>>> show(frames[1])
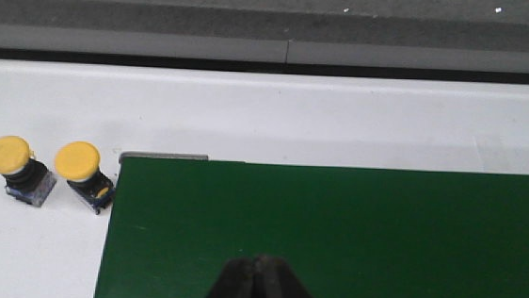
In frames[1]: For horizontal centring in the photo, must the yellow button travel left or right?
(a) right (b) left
a
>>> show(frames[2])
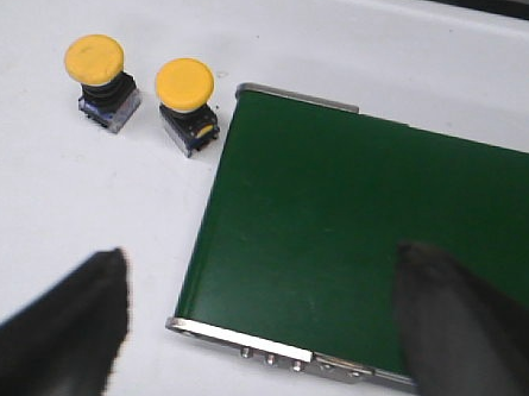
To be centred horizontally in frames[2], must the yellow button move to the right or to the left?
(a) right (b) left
a
